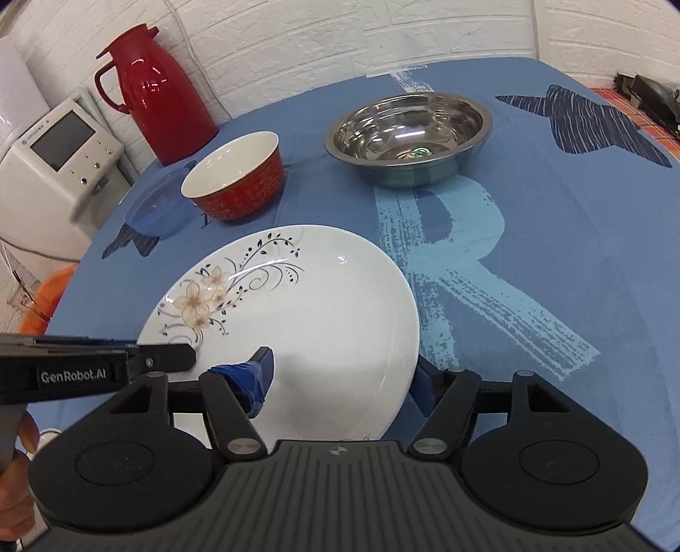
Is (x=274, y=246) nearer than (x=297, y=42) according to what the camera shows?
Yes

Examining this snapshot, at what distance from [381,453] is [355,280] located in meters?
0.12

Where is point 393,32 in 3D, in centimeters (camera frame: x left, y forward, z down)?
(-10.1, 45.4, -45.3)

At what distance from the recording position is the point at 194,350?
167mm

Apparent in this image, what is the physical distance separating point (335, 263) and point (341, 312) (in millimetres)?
29

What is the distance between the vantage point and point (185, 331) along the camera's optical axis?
0.593ft

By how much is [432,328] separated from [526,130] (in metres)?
0.26

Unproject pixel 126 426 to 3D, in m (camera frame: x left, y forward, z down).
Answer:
(0.048, 0.054, 0.034)

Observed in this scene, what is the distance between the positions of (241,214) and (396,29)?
475 millimetres

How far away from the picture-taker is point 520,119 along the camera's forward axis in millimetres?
287

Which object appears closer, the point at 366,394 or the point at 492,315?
the point at 366,394

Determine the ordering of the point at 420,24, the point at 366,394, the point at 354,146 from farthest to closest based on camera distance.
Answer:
the point at 420,24 > the point at 354,146 > the point at 366,394

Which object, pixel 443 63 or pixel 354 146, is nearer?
pixel 354 146

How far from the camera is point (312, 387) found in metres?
0.15

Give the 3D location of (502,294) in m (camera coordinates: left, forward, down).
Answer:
(-0.098, 0.174, 0.011)

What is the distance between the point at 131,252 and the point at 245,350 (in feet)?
0.98

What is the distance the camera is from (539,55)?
432 millimetres

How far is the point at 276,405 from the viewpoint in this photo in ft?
0.49

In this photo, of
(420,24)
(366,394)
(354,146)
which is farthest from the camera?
(420,24)

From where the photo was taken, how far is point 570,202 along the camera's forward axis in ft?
0.65

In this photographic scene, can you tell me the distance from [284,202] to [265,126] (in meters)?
0.26

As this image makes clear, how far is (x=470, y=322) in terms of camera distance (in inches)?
6.69

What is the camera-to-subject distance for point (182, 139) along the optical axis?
1.656ft
